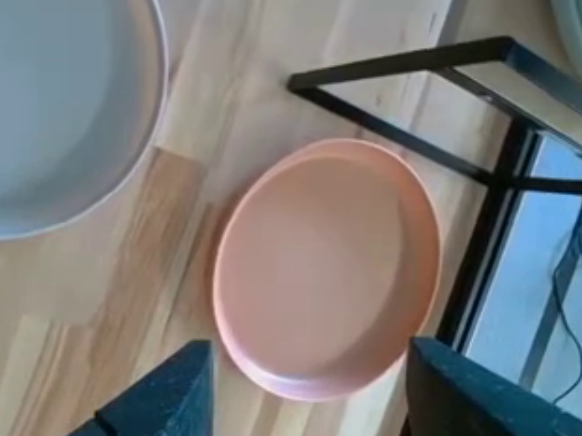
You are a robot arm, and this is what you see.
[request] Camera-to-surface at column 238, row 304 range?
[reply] 413 millimeters
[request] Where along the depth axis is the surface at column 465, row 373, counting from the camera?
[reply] 90 millimeters
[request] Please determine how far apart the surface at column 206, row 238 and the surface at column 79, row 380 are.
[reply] 120 millimeters
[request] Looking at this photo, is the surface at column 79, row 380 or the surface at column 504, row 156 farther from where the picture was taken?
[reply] the surface at column 504, row 156
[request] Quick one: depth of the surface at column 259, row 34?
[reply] 393 millimeters
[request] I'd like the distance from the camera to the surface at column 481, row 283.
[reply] 503 millimeters
